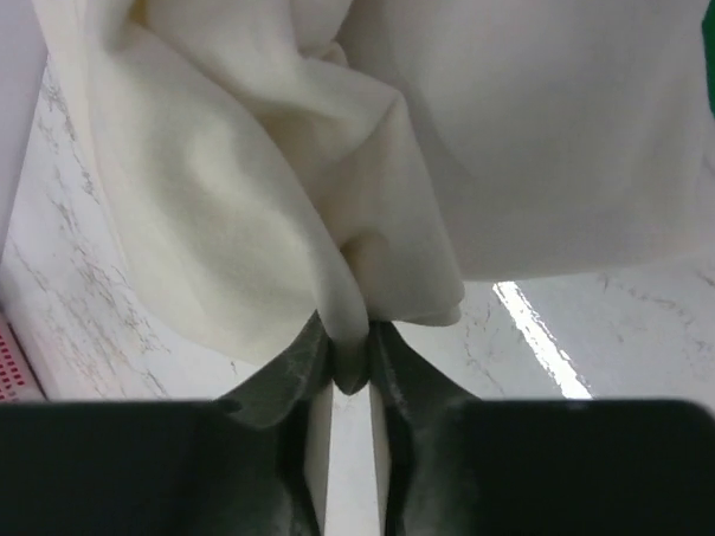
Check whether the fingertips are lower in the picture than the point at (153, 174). Yes
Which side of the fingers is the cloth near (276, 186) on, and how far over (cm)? Left 1.8 centimetres
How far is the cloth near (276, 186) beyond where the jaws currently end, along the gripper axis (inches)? 0.3 inches
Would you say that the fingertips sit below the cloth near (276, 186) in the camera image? Yes
